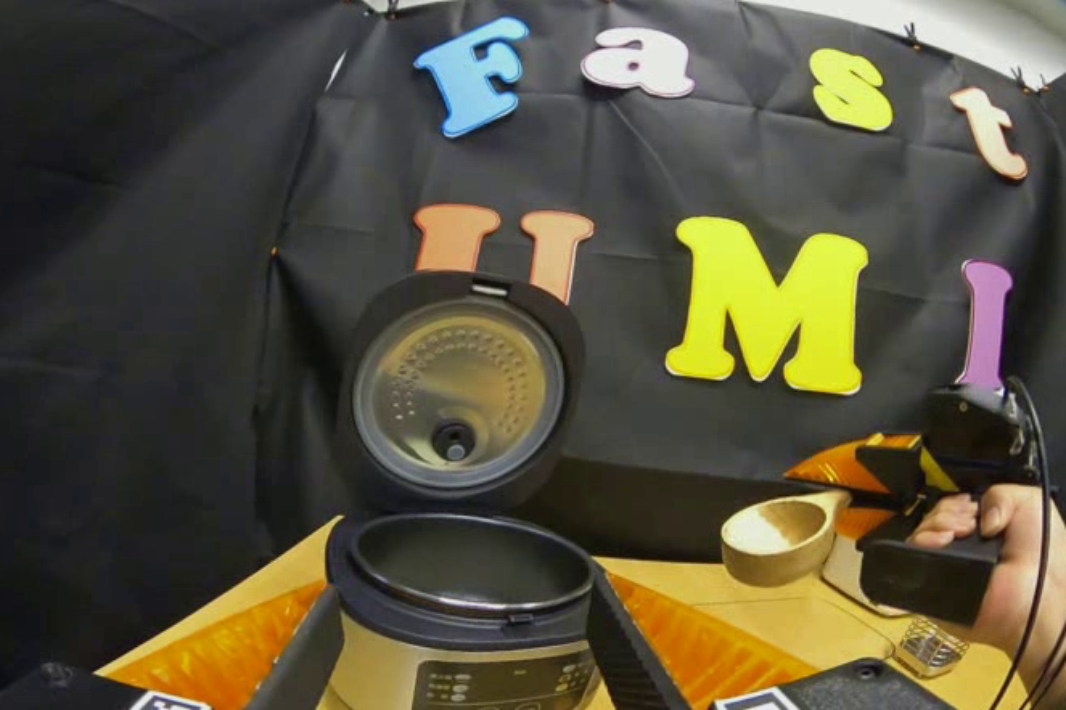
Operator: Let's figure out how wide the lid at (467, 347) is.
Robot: 20 cm.
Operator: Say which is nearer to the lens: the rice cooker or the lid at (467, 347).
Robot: The rice cooker.
